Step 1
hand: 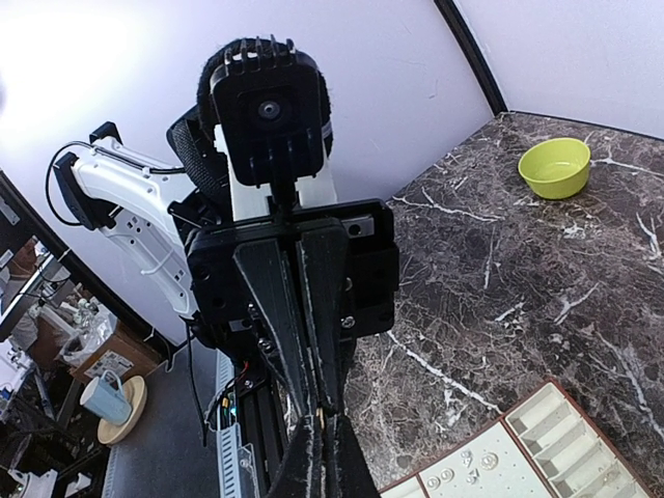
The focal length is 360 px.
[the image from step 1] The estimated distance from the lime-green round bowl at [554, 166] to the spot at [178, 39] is seventy centimetres.
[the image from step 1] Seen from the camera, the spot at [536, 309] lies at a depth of thirty-four centimetres.
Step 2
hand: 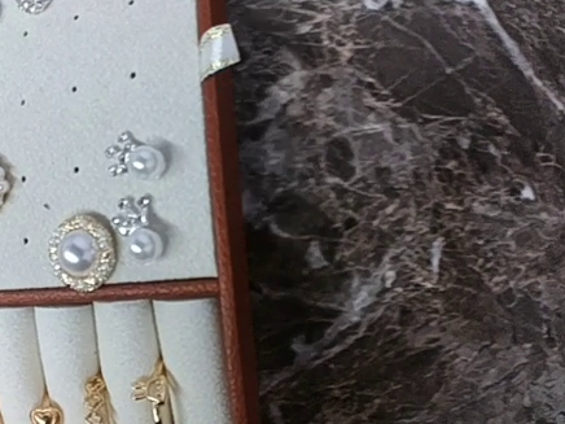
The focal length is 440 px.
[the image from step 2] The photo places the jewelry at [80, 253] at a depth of nine centimetres.
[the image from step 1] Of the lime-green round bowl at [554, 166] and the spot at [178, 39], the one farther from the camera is the spot at [178, 39].
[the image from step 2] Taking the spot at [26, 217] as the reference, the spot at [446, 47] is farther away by two centimetres.
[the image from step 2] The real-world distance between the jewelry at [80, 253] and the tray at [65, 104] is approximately three centimetres.
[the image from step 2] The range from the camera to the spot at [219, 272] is nine centimetres.
